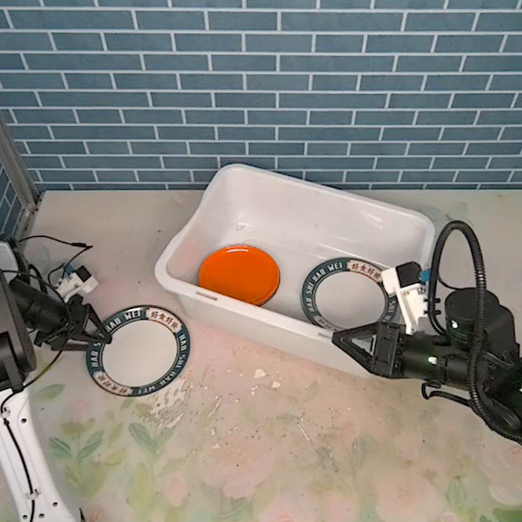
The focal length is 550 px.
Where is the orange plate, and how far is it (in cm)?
(248, 273), 106.3 cm
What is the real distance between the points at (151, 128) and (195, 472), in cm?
67.2
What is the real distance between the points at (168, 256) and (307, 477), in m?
0.419
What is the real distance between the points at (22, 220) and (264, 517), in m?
0.840
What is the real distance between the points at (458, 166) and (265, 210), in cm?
44.7
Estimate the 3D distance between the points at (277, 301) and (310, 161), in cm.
34.2
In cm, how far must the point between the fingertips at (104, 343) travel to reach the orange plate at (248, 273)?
29.0
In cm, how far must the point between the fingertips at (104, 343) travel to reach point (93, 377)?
6.6
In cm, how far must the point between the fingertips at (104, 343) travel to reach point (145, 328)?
7.5
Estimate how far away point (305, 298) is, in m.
1.037
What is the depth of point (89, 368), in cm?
94.7
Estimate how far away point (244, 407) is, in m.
0.926
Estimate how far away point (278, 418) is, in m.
0.909
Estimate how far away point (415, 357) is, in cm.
66.4
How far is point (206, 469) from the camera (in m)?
0.858
